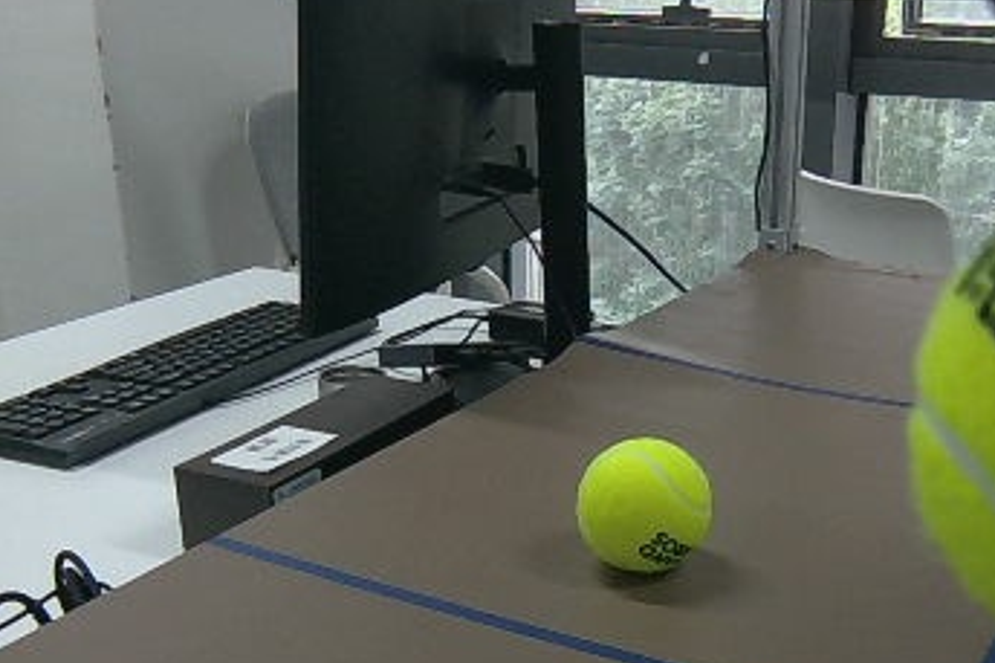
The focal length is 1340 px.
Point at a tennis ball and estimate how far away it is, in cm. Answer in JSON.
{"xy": [640, 505], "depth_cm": 66.2}
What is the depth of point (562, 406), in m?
0.920
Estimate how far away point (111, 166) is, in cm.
213.7
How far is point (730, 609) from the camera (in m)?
0.655
